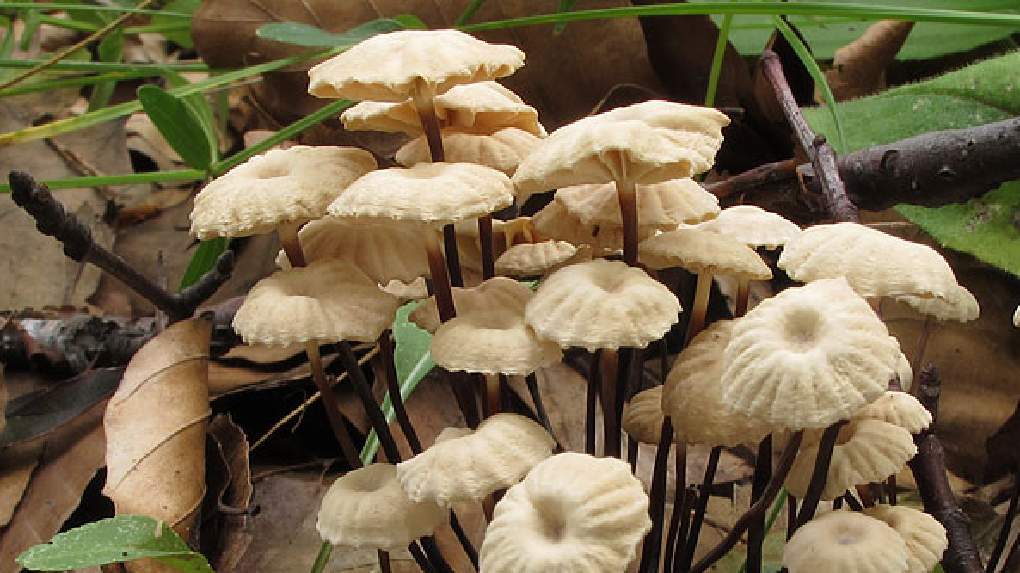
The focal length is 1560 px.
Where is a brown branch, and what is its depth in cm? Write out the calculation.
Position in the image: (109, 258)
Endpoints: (11, 195), (203, 301)
Apparent size = sqrt((203 - 11)**2 + (301 - 195)**2) = 219 px
Real size ~ 1.8 cm
Depth = focal length * real size / apparent size = 1560 * 1.8 / 219 = 12.8 cm
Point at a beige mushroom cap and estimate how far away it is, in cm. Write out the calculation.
Position in the image: (411, 66)
Endpoints: (307, 78), (522, 52)
Apparent size = sqrt((522 - 307)**2 + (78 - 52)**2) = 217 px
Real size ~ 1.4 cm
Depth = focal length * real size / apparent size = 1560 * 1.4 / 217 = 10.1 cm
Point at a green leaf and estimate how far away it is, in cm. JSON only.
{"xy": [179, 126], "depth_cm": 13.5}
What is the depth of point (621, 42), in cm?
15.8
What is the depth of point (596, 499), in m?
0.090
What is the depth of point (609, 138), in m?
0.093
